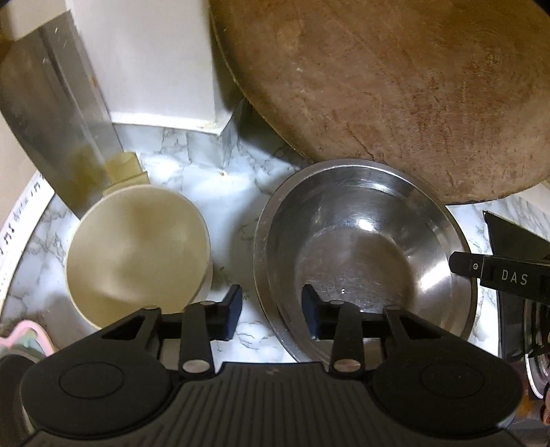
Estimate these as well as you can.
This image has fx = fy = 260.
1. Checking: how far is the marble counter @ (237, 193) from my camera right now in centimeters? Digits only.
25.7
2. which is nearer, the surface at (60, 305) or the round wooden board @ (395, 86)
round wooden board @ (395, 86)
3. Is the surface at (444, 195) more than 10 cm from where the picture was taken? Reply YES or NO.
YES.
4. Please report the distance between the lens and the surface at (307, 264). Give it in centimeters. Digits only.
21.8
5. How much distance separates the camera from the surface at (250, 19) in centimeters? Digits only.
12.5
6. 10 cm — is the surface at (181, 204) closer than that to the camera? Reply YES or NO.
NO.
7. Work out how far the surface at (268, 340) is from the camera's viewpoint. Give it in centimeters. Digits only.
18.9
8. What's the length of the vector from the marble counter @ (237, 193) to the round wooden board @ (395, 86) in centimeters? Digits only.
17.7
